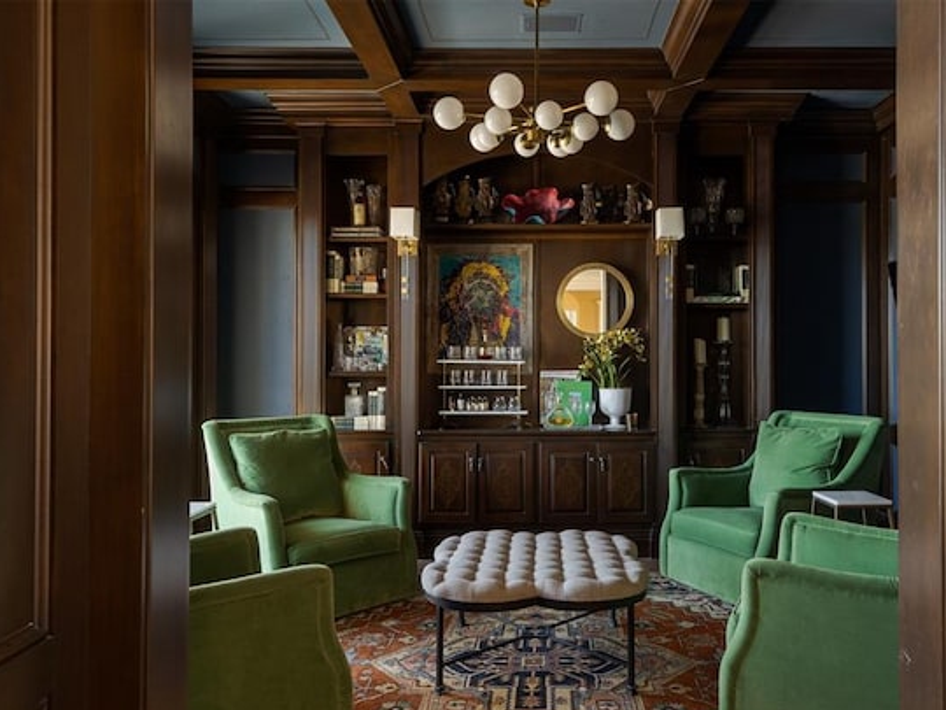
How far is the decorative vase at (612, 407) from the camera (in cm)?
514.1
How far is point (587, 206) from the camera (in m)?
5.26
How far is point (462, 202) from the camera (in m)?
5.30
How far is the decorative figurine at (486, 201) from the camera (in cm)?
529.7
